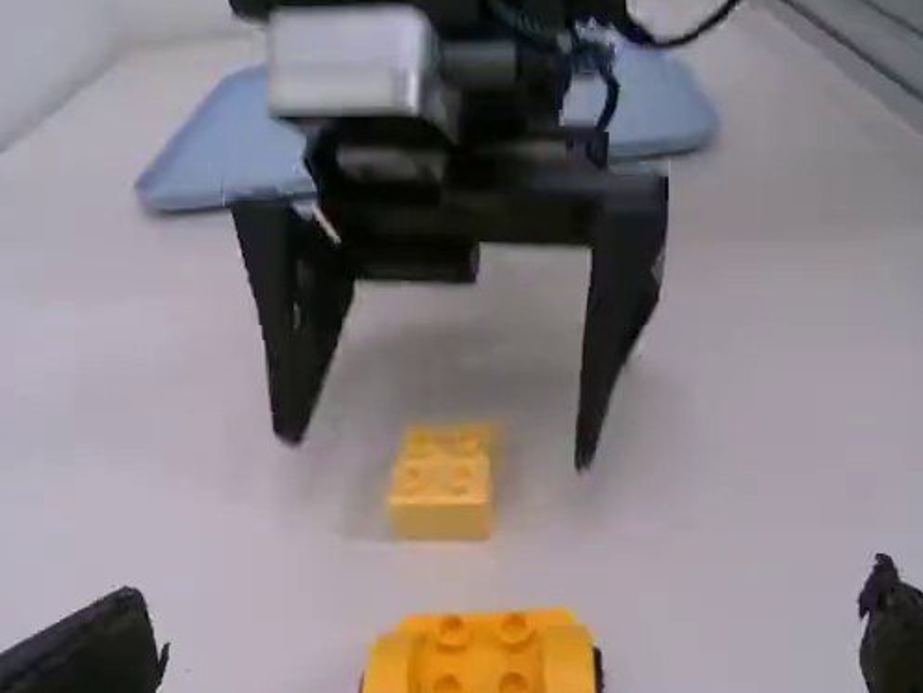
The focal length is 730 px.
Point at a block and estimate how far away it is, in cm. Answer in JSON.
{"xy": [442, 476], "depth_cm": 24.2}
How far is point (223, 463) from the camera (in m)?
0.28
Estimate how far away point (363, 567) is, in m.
0.24
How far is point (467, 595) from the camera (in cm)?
22.5
